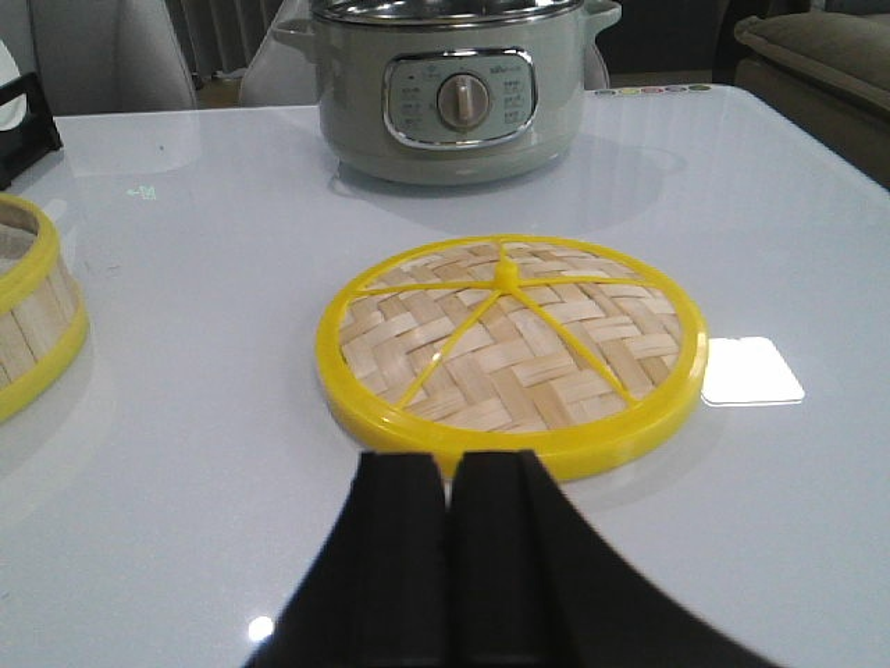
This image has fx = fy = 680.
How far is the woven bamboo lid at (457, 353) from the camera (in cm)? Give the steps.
True span ~ 20.8 cm
Endpoints: (317, 347), (704, 365)
Span in the image = sqrt((704 - 317)**2 + (365 - 347)**2) = 387 px
Distance from the camera = focal length * true span / span in the image = 680 * 20.8 / 387 = 36.5 cm
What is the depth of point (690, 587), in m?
0.273
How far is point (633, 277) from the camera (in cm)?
41.9
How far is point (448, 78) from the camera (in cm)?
52.2
